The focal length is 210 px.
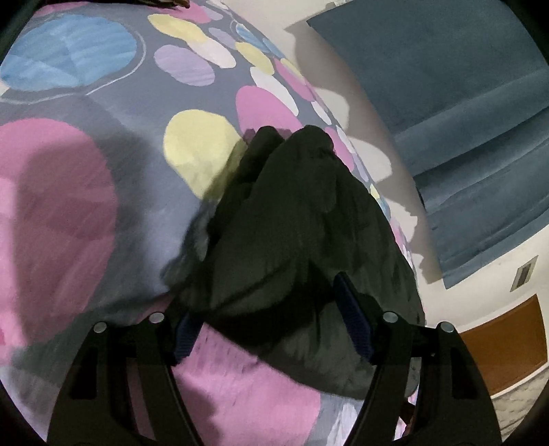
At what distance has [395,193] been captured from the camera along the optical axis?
0.799m

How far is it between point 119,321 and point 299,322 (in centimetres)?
9.2

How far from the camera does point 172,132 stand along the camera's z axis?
12.5 centimetres

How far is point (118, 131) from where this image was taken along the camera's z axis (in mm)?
91

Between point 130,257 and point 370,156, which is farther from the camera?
point 370,156

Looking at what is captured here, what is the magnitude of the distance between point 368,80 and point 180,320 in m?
0.677

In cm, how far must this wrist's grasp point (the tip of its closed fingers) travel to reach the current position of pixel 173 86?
17.4

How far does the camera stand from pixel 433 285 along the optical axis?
3.629 feet

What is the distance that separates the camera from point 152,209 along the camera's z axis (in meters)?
0.096

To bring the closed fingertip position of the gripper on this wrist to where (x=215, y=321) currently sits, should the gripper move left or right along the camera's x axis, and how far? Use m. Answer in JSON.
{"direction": "left", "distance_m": 0.028}

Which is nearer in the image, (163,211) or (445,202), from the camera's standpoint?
(163,211)

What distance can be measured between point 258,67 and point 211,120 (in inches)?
9.26

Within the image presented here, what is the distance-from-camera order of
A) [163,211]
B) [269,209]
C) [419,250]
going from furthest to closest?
[419,250] → [269,209] → [163,211]

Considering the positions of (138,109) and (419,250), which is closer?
(138,109)

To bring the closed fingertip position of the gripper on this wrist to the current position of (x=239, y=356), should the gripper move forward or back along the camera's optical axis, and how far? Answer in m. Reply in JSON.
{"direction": "back", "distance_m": 0.031}

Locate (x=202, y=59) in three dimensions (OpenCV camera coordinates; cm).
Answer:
(-8.9, -19.6, 18.9)

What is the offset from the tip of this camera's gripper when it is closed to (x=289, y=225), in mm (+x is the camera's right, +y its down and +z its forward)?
(9, -32, 1)

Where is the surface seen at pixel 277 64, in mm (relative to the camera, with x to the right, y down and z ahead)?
(4, -365, 394)

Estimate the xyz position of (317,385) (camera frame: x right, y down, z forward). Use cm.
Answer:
(2.9, 11.4, 11.2)

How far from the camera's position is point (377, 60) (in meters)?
0.419

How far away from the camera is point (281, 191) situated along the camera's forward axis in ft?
0.461

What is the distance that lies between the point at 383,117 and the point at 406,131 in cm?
9.1

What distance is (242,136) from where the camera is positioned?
0.628 ft

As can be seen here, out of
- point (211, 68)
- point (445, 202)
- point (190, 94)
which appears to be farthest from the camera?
point (445, 202)

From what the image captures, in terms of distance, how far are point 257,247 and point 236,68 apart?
10.75 inches

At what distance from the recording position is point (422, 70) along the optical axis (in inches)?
15.26

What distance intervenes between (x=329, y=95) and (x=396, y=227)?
20.67 inches
